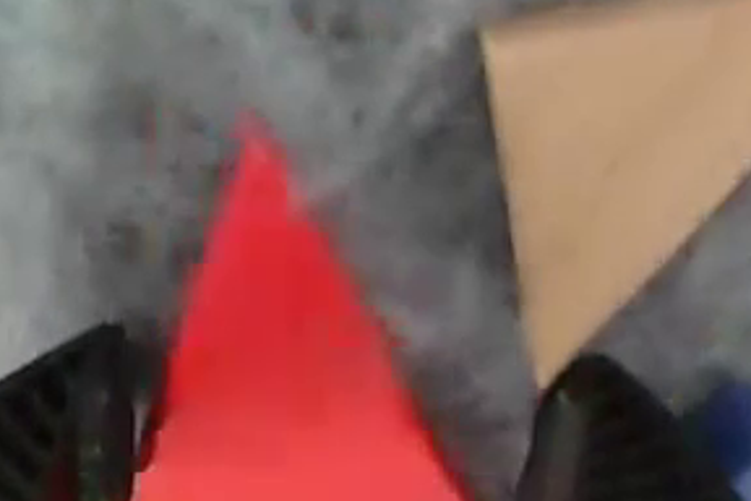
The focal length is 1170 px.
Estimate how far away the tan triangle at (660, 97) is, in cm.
9.8
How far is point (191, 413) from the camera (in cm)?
11.8
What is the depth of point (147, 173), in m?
0.110
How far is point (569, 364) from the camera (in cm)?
11.4
